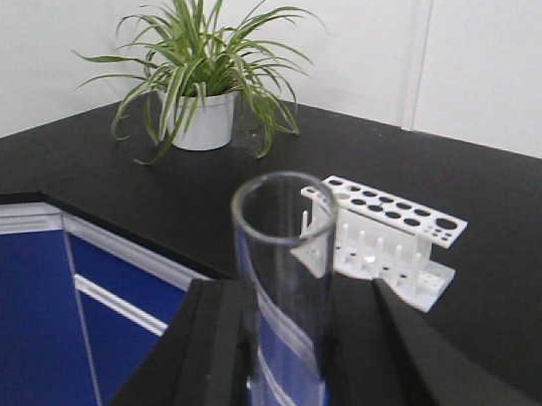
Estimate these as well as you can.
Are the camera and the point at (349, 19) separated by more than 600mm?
yes
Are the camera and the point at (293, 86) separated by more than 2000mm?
no
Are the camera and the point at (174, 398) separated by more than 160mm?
no
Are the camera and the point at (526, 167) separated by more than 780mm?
yes
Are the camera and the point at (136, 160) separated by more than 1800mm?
no
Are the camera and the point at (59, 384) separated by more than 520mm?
yes
